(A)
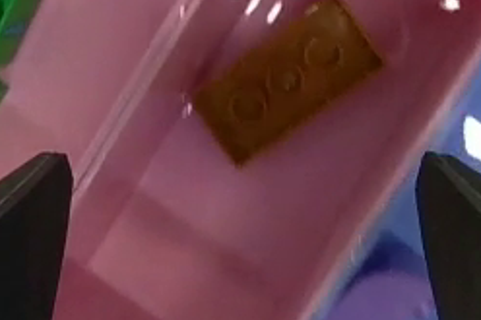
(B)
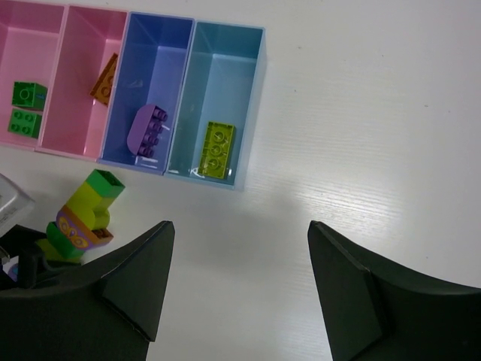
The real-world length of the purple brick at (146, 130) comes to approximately 6.4 centimetres.
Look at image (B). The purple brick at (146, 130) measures 3.7 centimetres across.
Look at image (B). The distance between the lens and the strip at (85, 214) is 35.0 centimetres.
